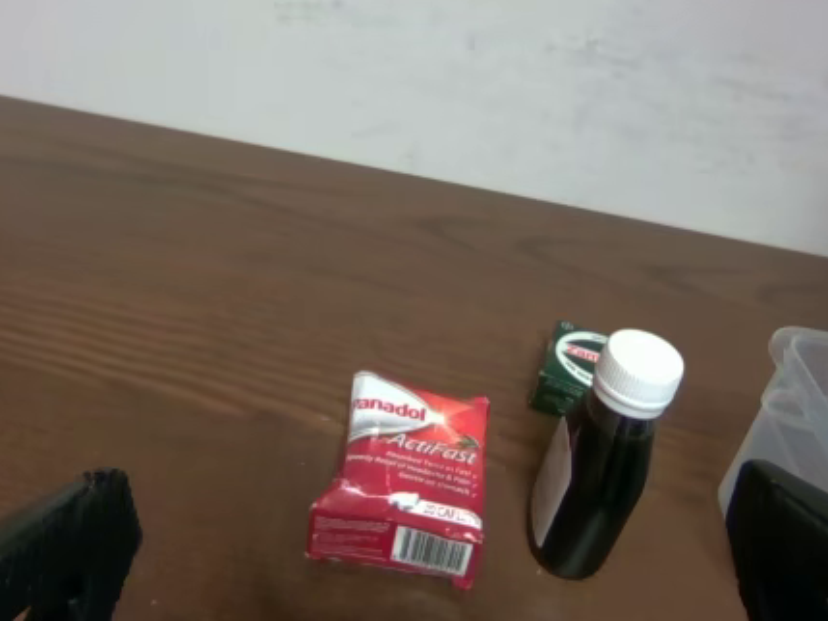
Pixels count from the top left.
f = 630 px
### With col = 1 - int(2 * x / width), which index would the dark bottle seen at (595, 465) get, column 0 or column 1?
Column 0.

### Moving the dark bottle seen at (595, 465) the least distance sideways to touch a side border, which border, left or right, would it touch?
Right.

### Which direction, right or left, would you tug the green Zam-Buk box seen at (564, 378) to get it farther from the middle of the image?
Right.

